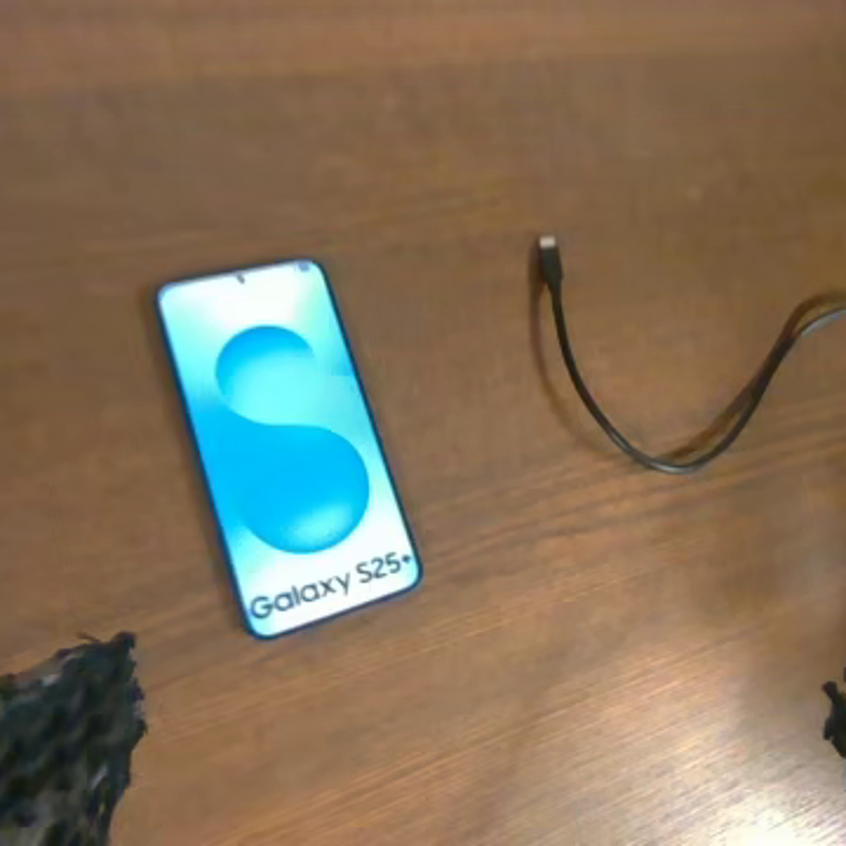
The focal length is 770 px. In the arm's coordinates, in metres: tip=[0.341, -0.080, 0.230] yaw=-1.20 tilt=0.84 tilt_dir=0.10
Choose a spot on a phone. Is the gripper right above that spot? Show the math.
Phone: pixel (316, 529)
Spot straight below the gripper: (330, 693)
Error right in the image ~ -0.012 m
Error up in the image ~ 0.066 m
Image right, in the arm's axes = (cos(yaw), sin(yaw)) = (cos(-1.20), sin(-1.20)) = (0.362, -0.932)
Image up, in the arm's axes = (-sin(yaw), cos(yaw)) = (0.932, 0.362)
Move = error right * image right + error up * image up = -0.012 * (0.362, -0.932) + 0.066 * (0.932, 0.362) = (0.057, 0.035) m
Target = tip + move = (0.341, -0.080) + (0.057, 0.035) = (0.398, -0.045) m
Length of the move = sqrt(0.057**2 + 0.035**2) = 0.067 m
Lined up (within 0.02 m)? 0.067 >= 0.02, so no
